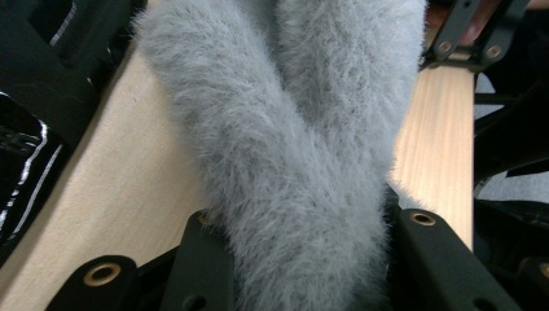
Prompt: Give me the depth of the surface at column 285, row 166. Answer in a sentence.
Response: The depth of the surface at column 285, row 166 is 0.065 m.

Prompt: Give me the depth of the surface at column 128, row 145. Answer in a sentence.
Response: The depth of the surface at column 128, row 145 is 0.110 m.

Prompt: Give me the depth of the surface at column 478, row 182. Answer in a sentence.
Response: The depth of the surface at column 478, row 182 is 0.418 m.

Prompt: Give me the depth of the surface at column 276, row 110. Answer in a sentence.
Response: The depth of the surface at column 276, row 110 is 0.068 m.

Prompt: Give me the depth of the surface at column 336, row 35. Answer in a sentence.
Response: The depth of the surface at column 336, row 35 is 0.069 m.

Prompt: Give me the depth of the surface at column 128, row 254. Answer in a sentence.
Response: The depth of the surface at column 128, row 254 is 0.097 m.

